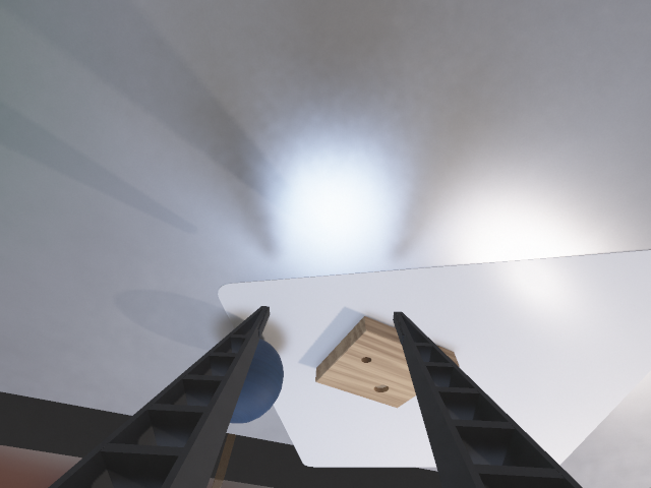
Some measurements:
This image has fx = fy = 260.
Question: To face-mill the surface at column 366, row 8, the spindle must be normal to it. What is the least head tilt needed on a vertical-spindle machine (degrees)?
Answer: 0

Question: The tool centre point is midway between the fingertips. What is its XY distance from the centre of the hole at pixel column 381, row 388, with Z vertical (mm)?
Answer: 124

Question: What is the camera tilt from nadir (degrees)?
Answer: 34

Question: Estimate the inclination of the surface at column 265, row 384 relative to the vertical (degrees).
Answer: 26

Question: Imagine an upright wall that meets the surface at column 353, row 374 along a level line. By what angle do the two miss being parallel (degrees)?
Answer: 90

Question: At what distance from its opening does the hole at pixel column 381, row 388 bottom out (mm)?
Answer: 4

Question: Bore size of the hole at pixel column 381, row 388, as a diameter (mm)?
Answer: 13

